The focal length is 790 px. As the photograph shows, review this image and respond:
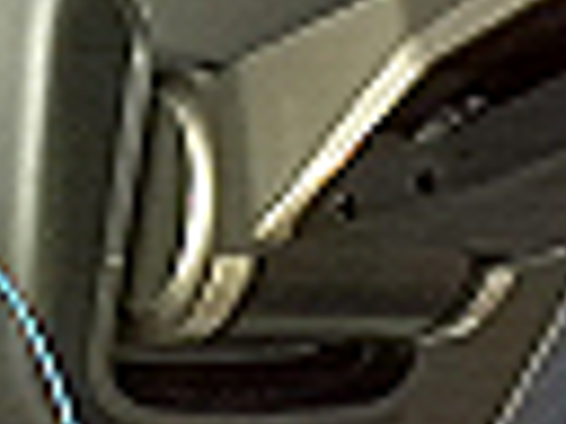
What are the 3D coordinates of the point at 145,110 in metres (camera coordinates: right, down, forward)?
(-0.060, -0.045, 0.349)

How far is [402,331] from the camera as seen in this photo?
40.1 centimetres

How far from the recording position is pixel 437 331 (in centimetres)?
41.7

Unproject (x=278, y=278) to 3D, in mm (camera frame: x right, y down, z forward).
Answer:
(-3, 27, 334)

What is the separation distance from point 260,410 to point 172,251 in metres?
0.13

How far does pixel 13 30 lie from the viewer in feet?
1.16

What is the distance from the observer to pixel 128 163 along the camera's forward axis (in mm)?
348

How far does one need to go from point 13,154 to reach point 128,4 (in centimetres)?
8.5

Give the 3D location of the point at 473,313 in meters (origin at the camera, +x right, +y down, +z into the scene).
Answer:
(0.089, 0.050, 0.414)

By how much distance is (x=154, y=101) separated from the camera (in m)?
0.35

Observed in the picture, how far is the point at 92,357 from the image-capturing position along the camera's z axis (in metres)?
0.35

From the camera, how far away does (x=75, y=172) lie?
36.0 cm

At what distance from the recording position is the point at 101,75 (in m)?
0.35

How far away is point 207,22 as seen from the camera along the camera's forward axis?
17.85 inches
